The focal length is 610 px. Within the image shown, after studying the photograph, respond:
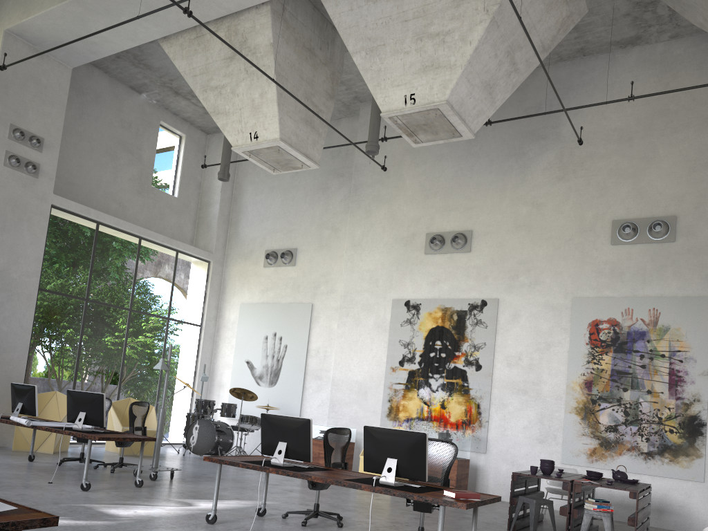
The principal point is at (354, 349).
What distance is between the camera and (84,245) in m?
31.6

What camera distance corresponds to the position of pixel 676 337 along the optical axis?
10.2 metres

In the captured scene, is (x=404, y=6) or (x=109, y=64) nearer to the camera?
(x=404, y=6)

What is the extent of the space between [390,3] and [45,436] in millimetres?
9538

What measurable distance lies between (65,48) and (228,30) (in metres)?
3.75

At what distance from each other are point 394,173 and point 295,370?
5.17m

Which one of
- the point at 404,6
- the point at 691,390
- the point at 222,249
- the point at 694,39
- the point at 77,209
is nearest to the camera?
the point at 404,6

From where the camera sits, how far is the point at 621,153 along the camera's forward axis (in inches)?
436

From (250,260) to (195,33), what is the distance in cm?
617

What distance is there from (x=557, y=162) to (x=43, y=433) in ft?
36.1

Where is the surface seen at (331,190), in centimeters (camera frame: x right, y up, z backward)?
(-55, 394, -1500)

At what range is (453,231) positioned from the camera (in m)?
12.6

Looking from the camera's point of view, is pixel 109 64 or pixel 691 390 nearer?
pixel 691 390

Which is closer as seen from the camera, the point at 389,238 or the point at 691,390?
the point at 691,390

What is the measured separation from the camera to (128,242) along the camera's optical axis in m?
33.8

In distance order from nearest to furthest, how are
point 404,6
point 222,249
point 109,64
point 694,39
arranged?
point 404,6, point 694,39, point 109,64, point 222,249

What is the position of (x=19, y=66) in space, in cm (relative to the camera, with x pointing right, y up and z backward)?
(-644, 546, -1168)

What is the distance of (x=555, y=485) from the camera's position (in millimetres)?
10133

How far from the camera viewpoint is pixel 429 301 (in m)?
12.7

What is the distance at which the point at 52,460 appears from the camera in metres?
10.4

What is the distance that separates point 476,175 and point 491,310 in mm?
2900

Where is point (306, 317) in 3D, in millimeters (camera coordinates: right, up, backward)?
(-1156, 788, -14825)

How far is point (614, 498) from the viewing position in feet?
34.0
